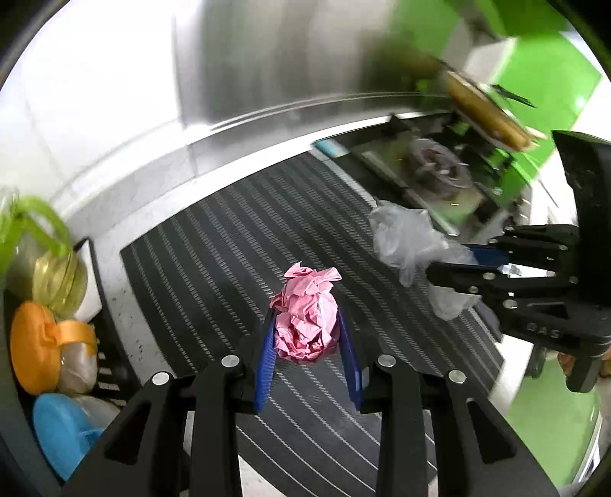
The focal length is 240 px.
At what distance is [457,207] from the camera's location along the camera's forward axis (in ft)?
1.056

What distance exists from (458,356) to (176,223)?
1.199 feet

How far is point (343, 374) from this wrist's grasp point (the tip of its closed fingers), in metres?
0.104

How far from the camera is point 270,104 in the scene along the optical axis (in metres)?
0.270

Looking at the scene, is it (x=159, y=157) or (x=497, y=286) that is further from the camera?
(x=159, y=157)

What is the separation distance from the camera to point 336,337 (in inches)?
4.13

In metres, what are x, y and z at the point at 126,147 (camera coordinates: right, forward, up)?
(-0.198, 0.177, 0.121)

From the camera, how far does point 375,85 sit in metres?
0.355

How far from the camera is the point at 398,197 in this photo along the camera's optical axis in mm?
311

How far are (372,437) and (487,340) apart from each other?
201 millimetres

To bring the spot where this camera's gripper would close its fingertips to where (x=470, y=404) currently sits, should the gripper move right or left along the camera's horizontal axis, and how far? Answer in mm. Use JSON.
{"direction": "right", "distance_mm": 53}

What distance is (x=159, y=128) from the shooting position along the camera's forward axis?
0.629 ft

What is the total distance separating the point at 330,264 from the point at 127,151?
0.263 metres

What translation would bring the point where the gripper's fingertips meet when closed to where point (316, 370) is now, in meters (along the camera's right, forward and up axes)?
(0.008, 0.065, -0.065)

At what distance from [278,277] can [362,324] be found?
96mm

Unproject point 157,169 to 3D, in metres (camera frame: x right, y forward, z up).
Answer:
(-0.178, 0.222, 0.106)

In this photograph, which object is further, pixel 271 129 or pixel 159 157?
pixel 271 129

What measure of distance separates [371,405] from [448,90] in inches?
27.83

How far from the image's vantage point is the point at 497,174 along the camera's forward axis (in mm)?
454

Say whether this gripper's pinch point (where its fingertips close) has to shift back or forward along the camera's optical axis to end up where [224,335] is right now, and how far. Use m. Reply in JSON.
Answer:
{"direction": "forward", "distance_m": 0.066}

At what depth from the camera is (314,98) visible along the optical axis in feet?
1.005

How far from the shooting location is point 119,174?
0.620 feet

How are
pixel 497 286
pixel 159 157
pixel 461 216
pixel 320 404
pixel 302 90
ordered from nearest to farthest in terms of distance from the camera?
pixel 497 286 → pixel 320 404 → pixel 159 157 → pixel 302 90 → pixel 461 216

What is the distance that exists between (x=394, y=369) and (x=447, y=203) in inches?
13.31

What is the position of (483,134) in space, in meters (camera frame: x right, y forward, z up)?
(0.449, 0.411, 0.318)

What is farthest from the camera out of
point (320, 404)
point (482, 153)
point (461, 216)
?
point (482, 153)

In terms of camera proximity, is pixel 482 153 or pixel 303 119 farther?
pixel 482 153
